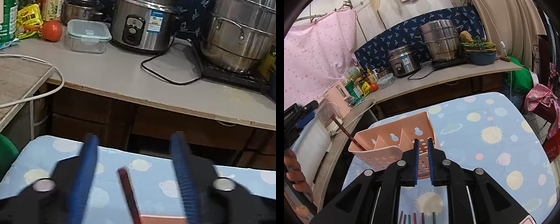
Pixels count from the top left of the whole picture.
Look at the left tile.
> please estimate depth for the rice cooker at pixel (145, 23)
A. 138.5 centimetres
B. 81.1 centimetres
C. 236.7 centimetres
B
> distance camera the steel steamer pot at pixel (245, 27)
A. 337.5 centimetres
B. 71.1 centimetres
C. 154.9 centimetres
B
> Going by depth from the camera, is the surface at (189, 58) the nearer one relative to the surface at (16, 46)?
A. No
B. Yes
A
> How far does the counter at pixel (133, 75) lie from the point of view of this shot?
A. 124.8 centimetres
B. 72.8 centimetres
B
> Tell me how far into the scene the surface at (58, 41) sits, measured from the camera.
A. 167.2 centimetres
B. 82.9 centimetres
B
